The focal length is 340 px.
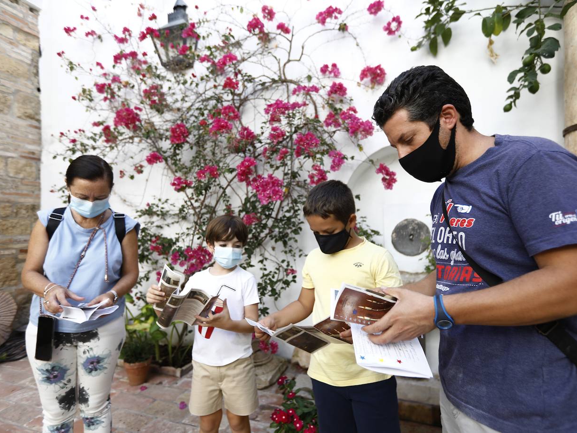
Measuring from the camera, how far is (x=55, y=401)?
1.95 metres

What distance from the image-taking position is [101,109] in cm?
467

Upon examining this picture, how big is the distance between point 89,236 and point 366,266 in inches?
65.0

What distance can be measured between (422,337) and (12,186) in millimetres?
5460

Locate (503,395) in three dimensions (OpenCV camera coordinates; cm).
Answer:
(63, 53, 98)

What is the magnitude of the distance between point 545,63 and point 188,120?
343 centimetres

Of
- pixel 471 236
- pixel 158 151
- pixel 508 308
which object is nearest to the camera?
pixel 508 308

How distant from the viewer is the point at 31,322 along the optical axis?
199cm

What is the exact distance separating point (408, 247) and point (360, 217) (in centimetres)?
56

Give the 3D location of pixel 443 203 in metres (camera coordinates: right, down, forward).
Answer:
(0.55, -0.05, 1.19)

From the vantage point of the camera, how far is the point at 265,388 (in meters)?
3.31

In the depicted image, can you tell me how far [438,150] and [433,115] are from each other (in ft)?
0.38

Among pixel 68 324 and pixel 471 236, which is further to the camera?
pixel 68 324

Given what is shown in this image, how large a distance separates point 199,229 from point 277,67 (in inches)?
78.2

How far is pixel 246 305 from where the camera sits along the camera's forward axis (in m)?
2.15

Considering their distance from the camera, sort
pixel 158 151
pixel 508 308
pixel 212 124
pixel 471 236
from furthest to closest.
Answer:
1. pixel 158 151
2. pixel 212 124
3. pixel 471 236
4. pixel 508 308

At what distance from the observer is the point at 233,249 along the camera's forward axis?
2.15m

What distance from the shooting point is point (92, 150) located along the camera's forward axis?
4642 mm

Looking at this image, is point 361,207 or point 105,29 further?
point 105,29

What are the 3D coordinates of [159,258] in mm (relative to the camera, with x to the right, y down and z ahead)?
(-1588, 516, 4244)

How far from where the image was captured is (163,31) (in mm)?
4079

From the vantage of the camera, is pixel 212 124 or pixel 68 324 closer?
pixel 68 324

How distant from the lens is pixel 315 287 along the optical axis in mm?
1883
